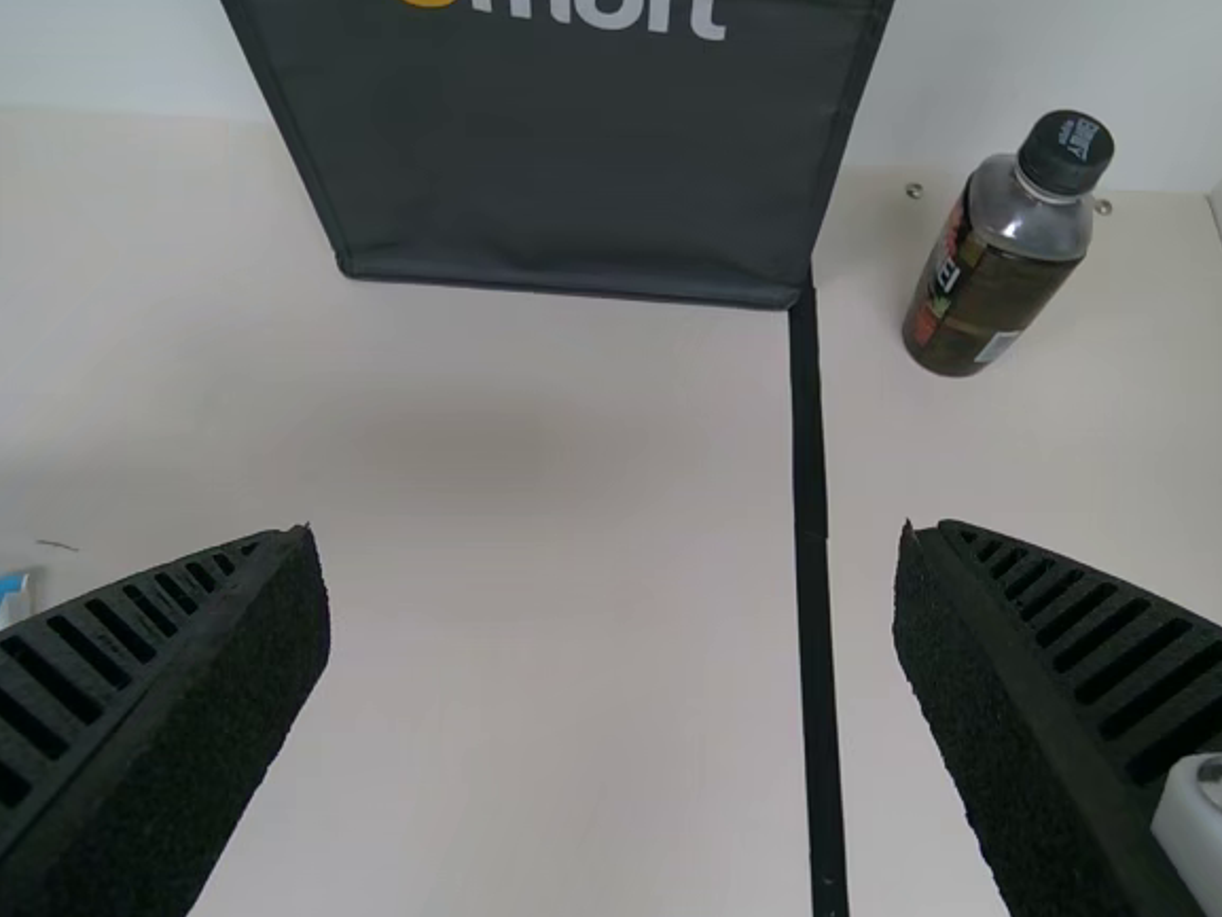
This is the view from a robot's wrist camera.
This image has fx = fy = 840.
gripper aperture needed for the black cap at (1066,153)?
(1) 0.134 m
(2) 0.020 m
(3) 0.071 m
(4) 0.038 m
4

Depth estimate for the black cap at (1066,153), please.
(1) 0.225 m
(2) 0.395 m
2

